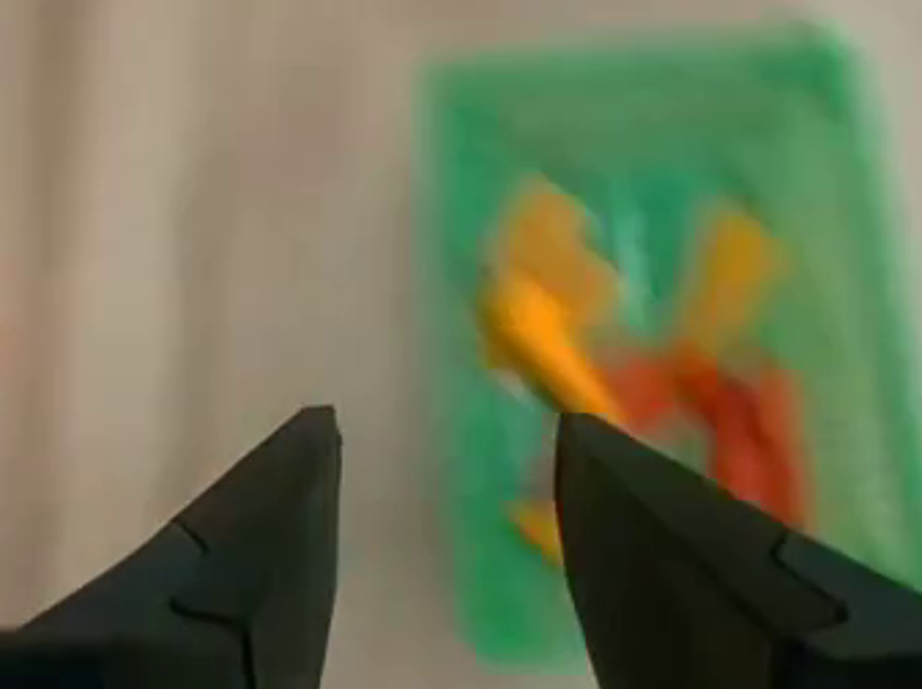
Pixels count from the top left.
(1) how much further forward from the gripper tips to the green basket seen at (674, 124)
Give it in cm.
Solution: 16.3 cm
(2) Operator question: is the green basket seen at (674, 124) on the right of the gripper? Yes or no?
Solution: yes
